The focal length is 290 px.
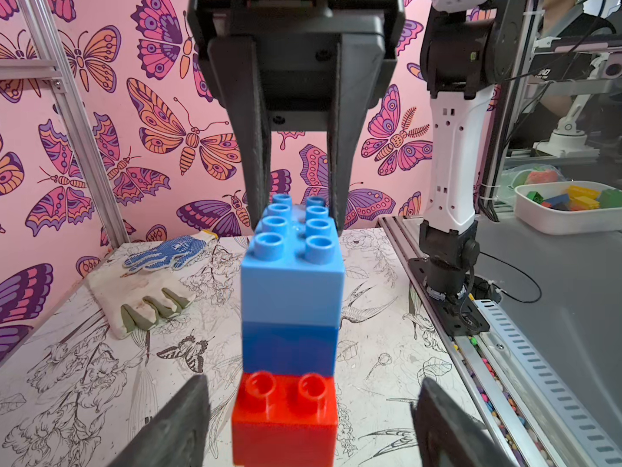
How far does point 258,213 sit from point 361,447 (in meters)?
0.334

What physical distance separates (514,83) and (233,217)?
0.763 m

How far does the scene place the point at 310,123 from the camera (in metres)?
0.180

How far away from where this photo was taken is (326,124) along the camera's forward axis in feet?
0.591

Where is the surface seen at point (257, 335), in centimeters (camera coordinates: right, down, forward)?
(-1.7, 2.9, 9.2)

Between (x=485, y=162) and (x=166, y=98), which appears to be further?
(x=485, y=162)

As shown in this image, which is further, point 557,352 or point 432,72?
point 557,352

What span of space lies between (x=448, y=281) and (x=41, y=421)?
62.9cm

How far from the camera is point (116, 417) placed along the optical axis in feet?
1.299

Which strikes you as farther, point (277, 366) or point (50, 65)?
point (50, 65)

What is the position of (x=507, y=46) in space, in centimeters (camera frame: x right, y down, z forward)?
(22.6, -20.1, 32.8)

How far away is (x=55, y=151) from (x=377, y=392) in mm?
791

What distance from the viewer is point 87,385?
43.9 centimetres

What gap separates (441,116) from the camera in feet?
1.274

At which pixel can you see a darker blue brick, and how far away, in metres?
(289, 348), 0.093 metres

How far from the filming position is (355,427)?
36.5 centimetres

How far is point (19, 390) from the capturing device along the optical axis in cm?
43.6

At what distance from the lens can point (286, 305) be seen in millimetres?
88
